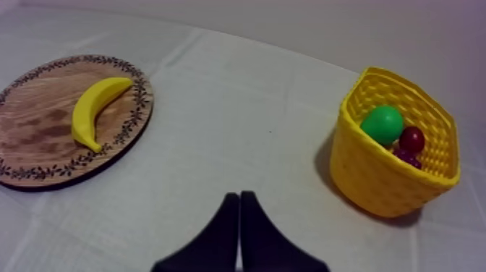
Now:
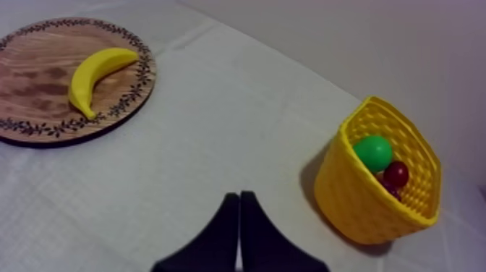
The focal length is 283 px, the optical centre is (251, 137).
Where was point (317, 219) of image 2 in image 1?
[339, 202]
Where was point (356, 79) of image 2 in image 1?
[353, 54]
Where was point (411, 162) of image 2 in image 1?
[424, 124]
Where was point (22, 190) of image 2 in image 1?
[46, 232]
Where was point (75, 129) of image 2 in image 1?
[85, 165]
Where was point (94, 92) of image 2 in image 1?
[96, 125]
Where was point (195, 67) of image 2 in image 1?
[190, 79]
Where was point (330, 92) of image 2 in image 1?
[329, 72]
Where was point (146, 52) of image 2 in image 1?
[139, 75]
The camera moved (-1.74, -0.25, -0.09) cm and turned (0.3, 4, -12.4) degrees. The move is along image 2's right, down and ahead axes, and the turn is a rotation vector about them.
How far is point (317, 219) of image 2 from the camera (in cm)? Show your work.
Same point in image 1: (339, 202)
Lens distortion: too large to triangulate
Estimated depth ≈ 34.6 cm
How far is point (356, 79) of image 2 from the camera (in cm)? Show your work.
Same point in image 1: (353, 54)
Lens distortion: too large to triangulate
Estimated depth ≈ 61.6 cm
